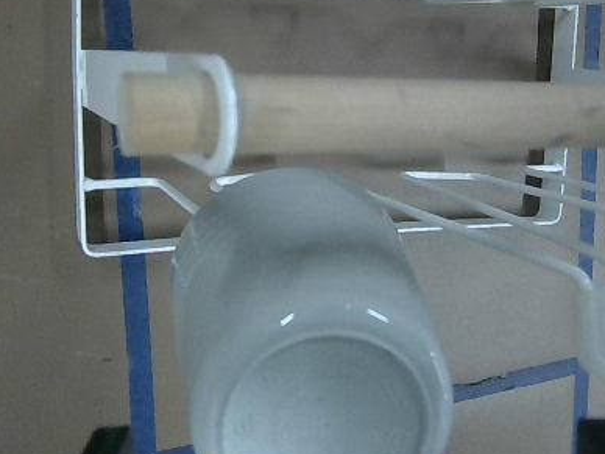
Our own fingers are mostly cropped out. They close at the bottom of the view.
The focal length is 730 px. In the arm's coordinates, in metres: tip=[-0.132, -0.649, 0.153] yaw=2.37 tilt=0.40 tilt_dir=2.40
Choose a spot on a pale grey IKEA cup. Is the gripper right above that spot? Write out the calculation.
Pale grey IKEA cup: pixel (312, 354)
Spot straight below the gripper: (349, 437)
Gap right in the picture ≈ -0.010 m
Gap up in the picture ≈ 0.022 m
Picture right, in the arm's axes = (cos(yaw), sin(yaw)) = (cos(2.37), sin(2.37)) = (-0.717, 0.697)
Picture up, in the arm's axes = (-sin(yaw), cos(yaw)) = (-0.697, -0.717)
Move = gap right · picture right + gap up · picture up = -0.010 · (-0.717, 0.697) + 0.022 · (-0.697, -0.717) = (-0.008, -0.023) m
Target = tip + move = (-0.132, -0.649) + (-0.008, -0.023) = (-0.140, -0.672) m
Length of the move = √((-0.008)² + (-0.023)²) = 0.024 m
Lined up (within 0.02 m)? 0.024 ≥ 0.02, so no
